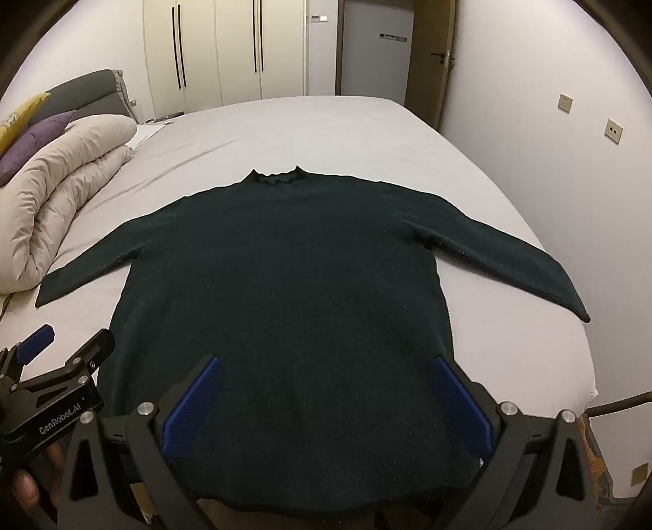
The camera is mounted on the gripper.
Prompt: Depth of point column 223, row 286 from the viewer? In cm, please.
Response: about 28.5 centimetres

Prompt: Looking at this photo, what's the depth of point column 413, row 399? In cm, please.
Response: about 20.3 centimetres

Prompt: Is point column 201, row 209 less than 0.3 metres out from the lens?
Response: no

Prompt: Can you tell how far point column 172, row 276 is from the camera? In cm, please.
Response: about 29.7 centimetres

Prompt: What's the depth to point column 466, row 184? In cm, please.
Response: about 46.8 centimetres

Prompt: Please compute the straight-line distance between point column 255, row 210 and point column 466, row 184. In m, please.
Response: about 0.450 metres

